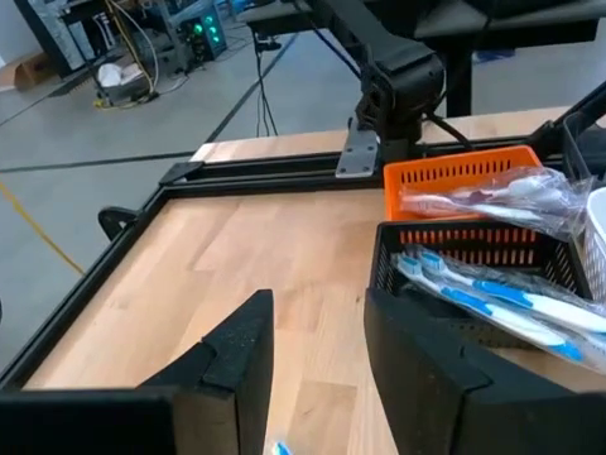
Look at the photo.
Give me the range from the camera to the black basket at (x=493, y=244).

36.3 cm

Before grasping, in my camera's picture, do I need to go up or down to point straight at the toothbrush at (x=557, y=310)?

Down

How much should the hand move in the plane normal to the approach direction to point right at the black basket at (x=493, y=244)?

Right: 18.0 cm, down: 8.0 cm

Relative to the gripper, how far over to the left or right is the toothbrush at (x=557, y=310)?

Right: 17.1 cm

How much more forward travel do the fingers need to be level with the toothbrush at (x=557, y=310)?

13.5 cm

